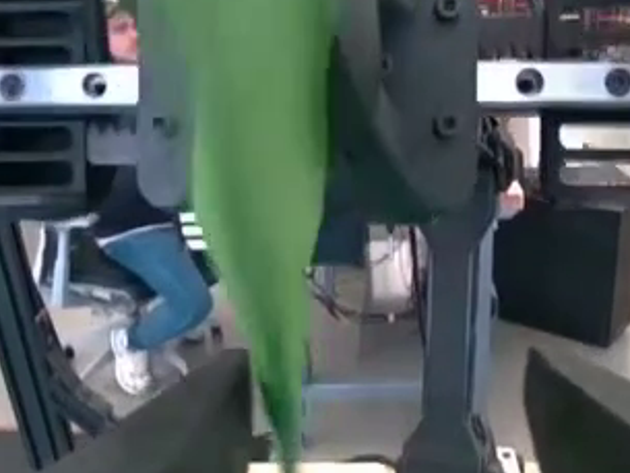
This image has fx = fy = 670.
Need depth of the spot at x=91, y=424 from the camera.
0.563 m
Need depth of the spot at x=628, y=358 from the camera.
2.350 m
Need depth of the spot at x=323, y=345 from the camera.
2.388 m
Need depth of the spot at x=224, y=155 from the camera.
0.089 m
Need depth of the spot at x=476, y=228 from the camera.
0.500 m
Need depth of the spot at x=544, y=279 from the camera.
2.490 m
